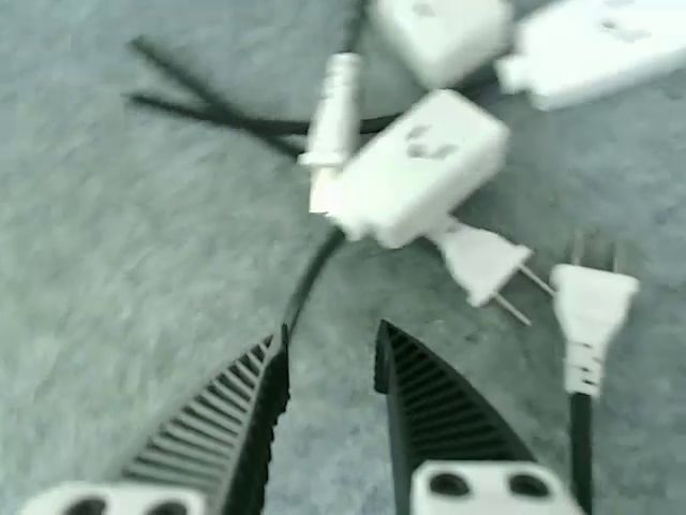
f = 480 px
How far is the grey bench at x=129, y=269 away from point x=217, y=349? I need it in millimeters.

approx 49 millimeters

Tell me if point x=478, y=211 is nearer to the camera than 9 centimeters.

no

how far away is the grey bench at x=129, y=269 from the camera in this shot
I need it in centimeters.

Looks like 19.2 centimeters.

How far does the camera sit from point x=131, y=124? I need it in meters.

I'd estimate 0.199 meters.

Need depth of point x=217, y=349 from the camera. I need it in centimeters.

It's about 18.2 centimeters away.

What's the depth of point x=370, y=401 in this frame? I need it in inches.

It's roughly 6.7 inches from the lens.

